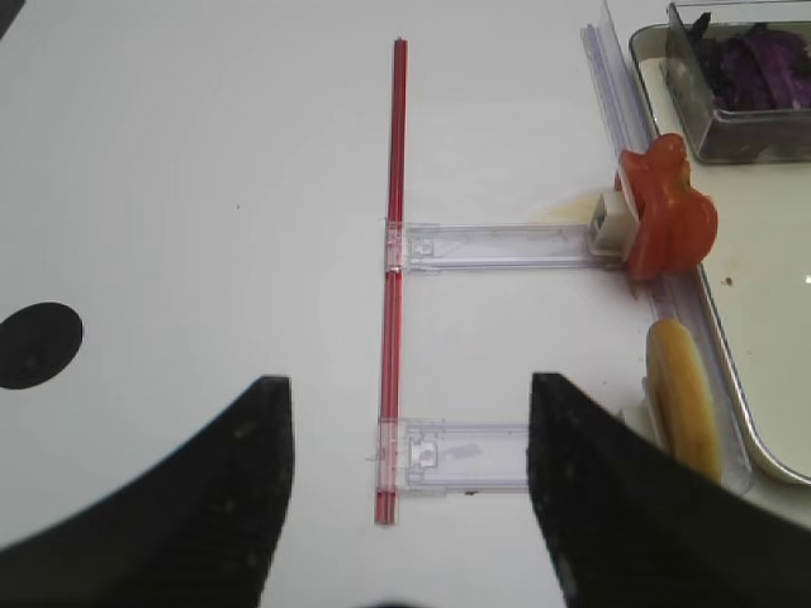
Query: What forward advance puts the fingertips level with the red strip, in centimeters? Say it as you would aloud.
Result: twenty-six centimetres
